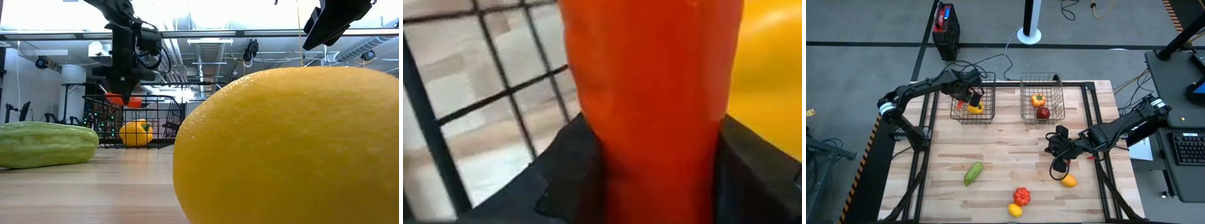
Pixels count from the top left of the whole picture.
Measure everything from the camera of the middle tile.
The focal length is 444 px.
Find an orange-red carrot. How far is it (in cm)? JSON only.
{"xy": [642, 7], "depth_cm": 7.5}
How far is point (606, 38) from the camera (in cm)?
7.8
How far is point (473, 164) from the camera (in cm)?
25.6
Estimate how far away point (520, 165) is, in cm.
25.1
